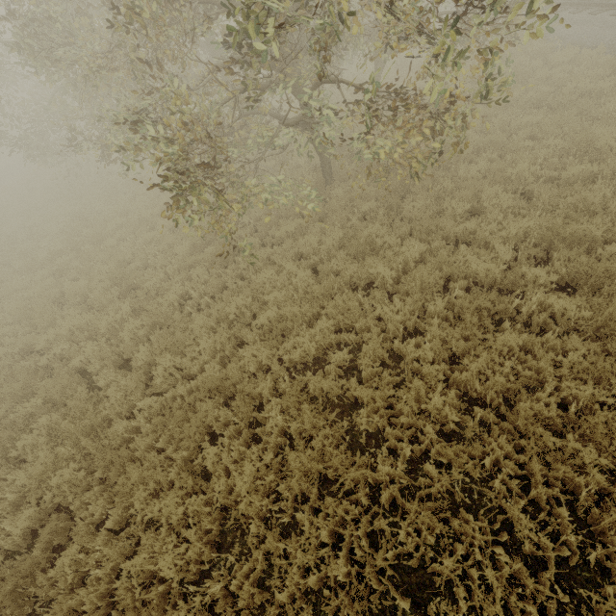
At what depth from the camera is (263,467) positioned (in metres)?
4.49

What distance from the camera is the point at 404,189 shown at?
846cm

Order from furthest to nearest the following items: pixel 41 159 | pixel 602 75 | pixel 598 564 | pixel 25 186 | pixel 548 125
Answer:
pixel 25 186 > pixel 41 159 > pixel 602 75 > pixel 548 125 > pixel 598 564

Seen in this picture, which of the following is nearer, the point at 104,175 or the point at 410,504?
the point at 410,504

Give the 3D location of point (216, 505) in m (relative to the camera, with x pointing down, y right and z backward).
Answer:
(2.82, -1.31, -4.39)

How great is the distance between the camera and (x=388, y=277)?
6.30 m

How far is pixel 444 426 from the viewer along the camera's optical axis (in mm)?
4449

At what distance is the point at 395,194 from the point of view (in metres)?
8.20

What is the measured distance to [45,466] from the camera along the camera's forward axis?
525 centimetres

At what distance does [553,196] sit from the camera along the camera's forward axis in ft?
20.7

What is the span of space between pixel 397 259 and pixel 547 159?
499cm

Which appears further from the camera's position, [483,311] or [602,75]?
[602,75]

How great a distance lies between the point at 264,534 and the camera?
4.25 metres

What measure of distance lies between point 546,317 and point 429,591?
13.7 feet

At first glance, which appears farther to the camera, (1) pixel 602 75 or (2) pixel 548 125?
(1) pixel 602 75

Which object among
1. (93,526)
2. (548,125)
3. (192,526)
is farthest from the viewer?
(548,125)

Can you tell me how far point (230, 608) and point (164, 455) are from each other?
7.84 ft

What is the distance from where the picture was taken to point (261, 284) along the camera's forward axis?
719 centimetres

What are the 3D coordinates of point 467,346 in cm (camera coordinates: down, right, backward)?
(61, 256, -495)

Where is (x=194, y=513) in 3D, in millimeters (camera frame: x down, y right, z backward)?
(2958, -1628, -4434)

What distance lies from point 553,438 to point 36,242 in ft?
61.2

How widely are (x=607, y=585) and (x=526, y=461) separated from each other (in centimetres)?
114

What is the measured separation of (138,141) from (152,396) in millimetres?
4890
